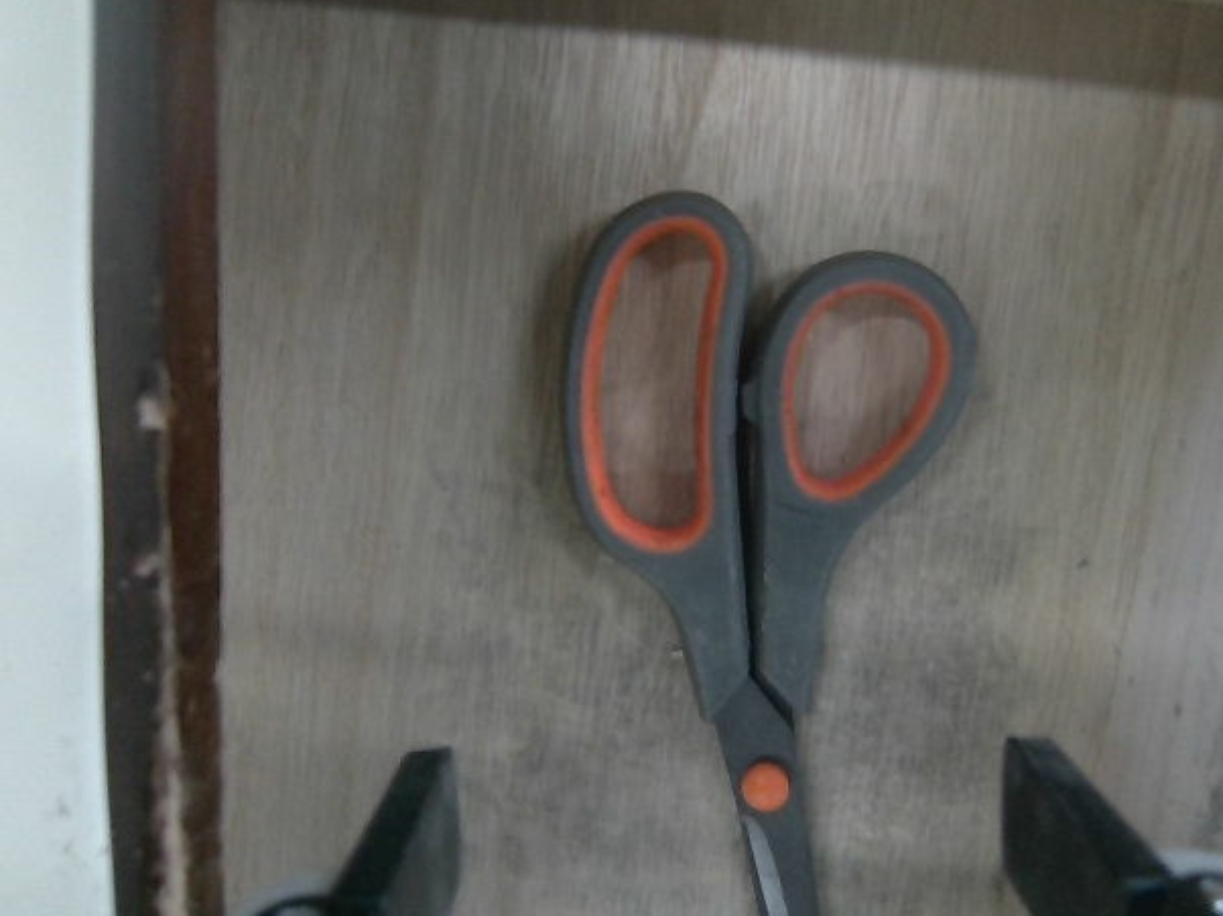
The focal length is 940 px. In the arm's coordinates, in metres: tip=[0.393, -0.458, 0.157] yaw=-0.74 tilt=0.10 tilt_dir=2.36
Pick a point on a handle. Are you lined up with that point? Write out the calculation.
Handle: pixel (693, 561)
Spot straight below the gripper: (730, 699)
Offset right in the image ≈ -0.006 m
Offset up in the image ≈ 0.029 m
Image right, in the arm's axes = (cos(yaw), sin(yaw)) = (cos(-0.74), sin(-0.74)) = (0.738, -0.674)
Image up, in the arm's axes = (-sin(yaw), cos(yaw)) = (0.674, 0.738)
Move = offset right * image right + offset up * image up = -0.006 * (0.738, -0.674) + 0.029 * (0.674, 0.738) = (0.015, 0.025) m
New position = tip + move = (0.393, -0.458) + (0.015, 0.025) = (0.408, -0.433) m
Distance to move = sqrt(0.015^2 + 0.025^2) = 0.029 m
Lined up (within 0.02 m)? 0.029 >= 0.02, so no
